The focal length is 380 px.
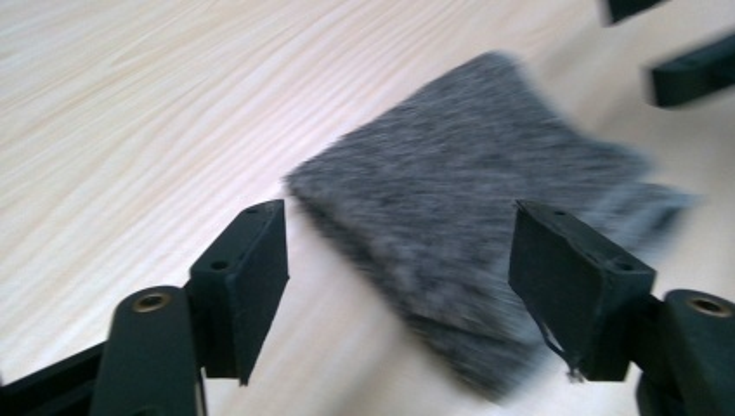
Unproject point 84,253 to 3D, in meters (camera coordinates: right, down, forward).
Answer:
(-0.134, 0.021, 0.176)

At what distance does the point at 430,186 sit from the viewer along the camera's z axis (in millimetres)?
187

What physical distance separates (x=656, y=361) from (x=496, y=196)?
12.9cm

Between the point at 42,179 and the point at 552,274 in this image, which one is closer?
the point at 552,274

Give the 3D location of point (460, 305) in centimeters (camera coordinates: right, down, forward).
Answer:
(3.8, 4.1, 15.6)

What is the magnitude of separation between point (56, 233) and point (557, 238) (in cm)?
21.6

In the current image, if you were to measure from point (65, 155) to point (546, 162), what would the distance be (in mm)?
260

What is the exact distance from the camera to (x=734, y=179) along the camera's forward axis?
0.700 ft

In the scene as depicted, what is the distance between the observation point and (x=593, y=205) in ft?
0.594

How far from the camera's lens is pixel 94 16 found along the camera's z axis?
0.858ft

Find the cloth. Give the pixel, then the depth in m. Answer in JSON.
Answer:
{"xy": [468, 226], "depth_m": 0.176}

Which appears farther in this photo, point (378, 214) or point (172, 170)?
point (172, 170)

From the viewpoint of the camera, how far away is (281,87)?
0.235 meters

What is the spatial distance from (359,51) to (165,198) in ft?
0.508

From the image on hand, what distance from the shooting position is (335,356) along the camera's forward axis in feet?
0.519

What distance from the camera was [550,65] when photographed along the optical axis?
25.7cm

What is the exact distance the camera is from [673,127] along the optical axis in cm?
23.2

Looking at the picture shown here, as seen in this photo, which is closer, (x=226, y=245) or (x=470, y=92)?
(x=226, y=245)
